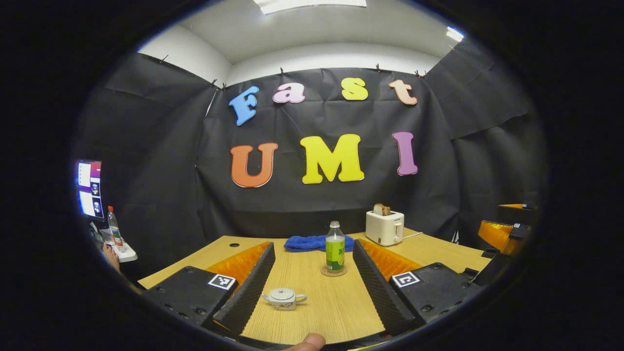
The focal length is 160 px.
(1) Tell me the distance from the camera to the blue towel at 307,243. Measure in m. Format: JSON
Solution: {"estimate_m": 0.655}
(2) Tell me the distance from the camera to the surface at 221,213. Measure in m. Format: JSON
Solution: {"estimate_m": 0.826}
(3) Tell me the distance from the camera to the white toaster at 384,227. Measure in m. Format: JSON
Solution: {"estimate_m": 0.561}
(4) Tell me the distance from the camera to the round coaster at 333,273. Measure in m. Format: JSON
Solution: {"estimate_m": 0.411}
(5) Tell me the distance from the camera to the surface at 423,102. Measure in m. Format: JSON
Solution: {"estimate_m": 0.791}
